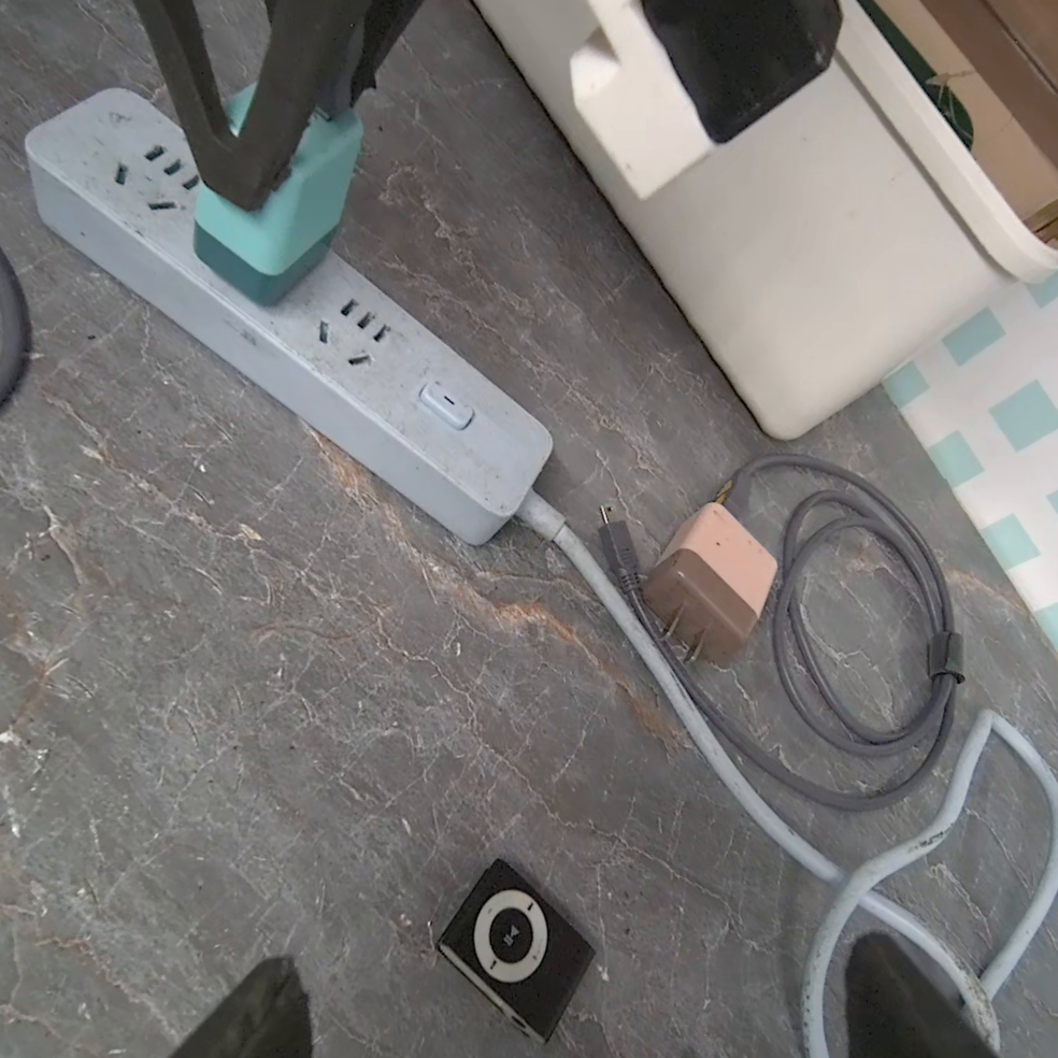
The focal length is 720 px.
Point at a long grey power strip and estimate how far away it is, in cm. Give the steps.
Pixel: (338, 352)
Edge pixels: (235, 368), (326, 256)
Apparent size = √((326 - 235)² + (368 - 256)²) = 144 px
True size ≈ 4.6 cm
Depth = focal length · true size / apparent size = 720 · 4.6 / 144 = 23.0 cm
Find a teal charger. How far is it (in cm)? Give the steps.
Pixel: (259, 249)
Edge pixels: (207, 265), (353, 169)
Apparent size = √((353 - 207)² + (265 - 169)²) = 175 px
True size ≈ 5.0 cm
Depth = focal length · true size / apparent size = 720 · 5.0 / 175 = 20.6 cm
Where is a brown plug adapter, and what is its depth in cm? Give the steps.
Pixel: (711, 581)
Edge pixels: (671, 637), (754, 537)
Apparent size = √((754 - 671)² + (637 - 537)²) = 130 px
True size ≈ 5.2 cm
Depth = focal length · true size / apparent size = 720 · 5.2 / 130 = 28.8 cm
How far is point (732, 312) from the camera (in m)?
0.337
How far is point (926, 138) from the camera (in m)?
0.246
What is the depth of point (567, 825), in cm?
24.3
